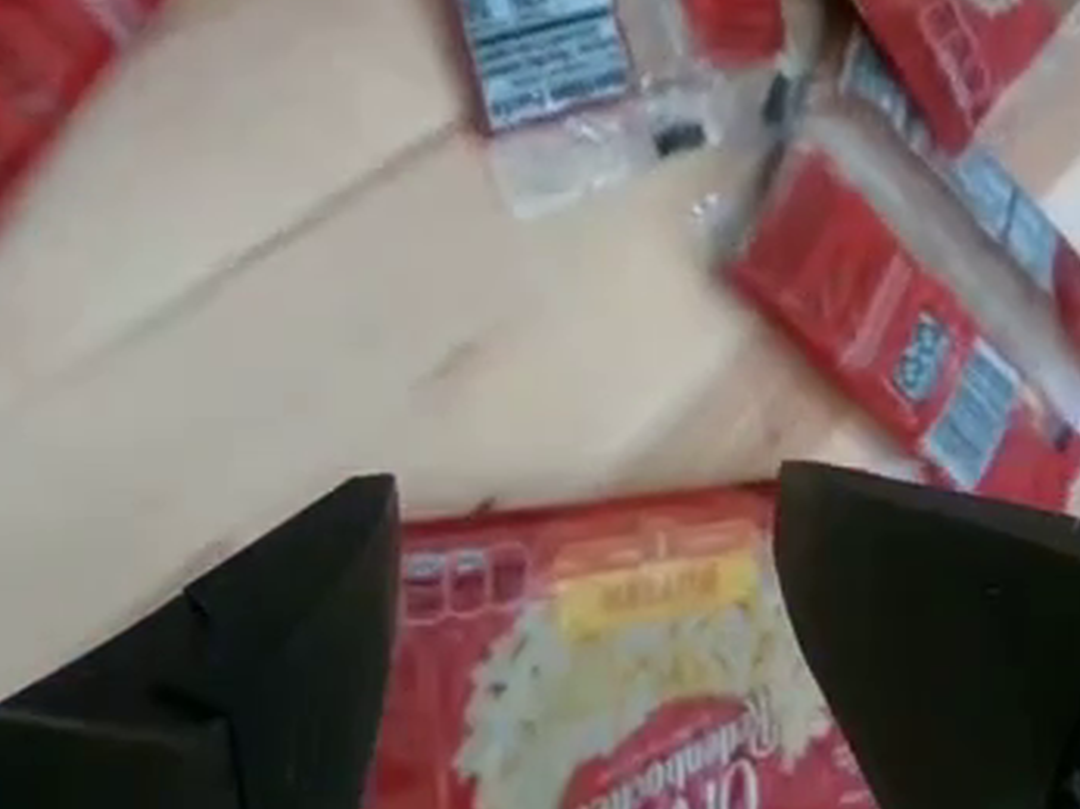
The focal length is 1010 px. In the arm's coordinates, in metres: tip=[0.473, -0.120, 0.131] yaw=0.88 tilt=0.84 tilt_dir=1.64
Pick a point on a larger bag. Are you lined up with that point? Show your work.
Larger bag: pixel (574, 686)
Spot straight below the gripper: (169, 523)
Offset right in the image ~ 0.091 m
Offset up in the image ~ -0.036 m
Image right, in the arm's axes = (cos(yaw), sin(yaw)) = (cos(0.88), sin(0.88)) = (0.637, 0.771)
Image up, in the arm's axes = (-sin(yaw), cos(yaw)) = (-0.771, 0.637)
Move = offset right * image right + offset up * image up = 0.091 * (0.637, 0.771) + (-0.036) * (-0.771, 0.637) = (0.086, 0.047) m
Target = tip + move = (0.473, -0.120) + (0.086, 0.047) = (0.559, -0.073) m
Length of the move = sqrt(0.086**2 + 0.047**2) = 0.098 m
Lined up (within 0.02 m)? 0.098 >= 0.02, so no
